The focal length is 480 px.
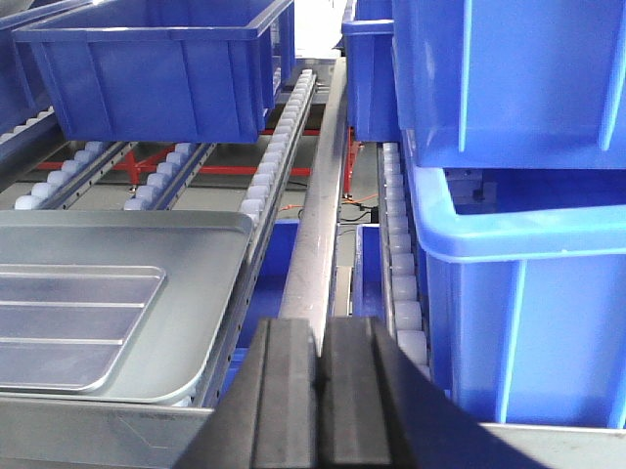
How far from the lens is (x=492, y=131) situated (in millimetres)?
282

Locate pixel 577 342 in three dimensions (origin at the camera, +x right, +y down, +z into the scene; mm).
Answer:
(142, 66, 259)

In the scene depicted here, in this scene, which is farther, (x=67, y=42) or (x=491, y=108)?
(x=67, y=42)

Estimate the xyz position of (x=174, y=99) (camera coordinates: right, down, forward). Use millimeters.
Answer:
(-201, -175, 699)

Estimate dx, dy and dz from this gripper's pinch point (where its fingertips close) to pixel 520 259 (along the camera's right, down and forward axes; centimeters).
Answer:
(9.6, -1.2, 10.2)

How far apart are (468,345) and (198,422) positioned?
174 mm

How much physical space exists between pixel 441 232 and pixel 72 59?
0.65 m

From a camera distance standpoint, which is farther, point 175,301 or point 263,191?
point 263,191

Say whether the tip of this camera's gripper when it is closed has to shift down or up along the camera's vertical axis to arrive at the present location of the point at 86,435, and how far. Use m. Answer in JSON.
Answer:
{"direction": "down", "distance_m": 0.110}

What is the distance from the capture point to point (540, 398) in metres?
0.28

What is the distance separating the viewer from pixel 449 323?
0.916 ft

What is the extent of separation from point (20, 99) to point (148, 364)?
0.59 meters

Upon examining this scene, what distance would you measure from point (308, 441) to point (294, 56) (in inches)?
41.67

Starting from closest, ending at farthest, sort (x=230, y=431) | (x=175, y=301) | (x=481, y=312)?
(x=230, y=431) → (x=481, y=312) → (x=175, y=301)

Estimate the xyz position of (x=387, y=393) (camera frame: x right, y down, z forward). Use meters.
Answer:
(0.013, 0.029, 0.081)

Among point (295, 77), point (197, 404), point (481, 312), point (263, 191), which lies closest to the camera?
point (481, 312)

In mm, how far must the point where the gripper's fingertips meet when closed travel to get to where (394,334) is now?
277

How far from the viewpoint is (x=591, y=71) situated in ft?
0.83

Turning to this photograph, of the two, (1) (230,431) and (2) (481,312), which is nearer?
(1) (230,431)

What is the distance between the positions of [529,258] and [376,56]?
0.47 meters

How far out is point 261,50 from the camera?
704mm

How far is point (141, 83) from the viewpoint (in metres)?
0.69

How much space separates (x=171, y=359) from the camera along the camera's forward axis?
0.35 m

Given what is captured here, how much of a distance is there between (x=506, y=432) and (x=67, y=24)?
32.27 inches

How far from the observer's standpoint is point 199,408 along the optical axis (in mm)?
327

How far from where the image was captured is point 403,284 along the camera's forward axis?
45.1 cm

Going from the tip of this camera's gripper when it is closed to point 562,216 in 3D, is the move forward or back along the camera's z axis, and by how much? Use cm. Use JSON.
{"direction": "forward", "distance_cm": 10.0}
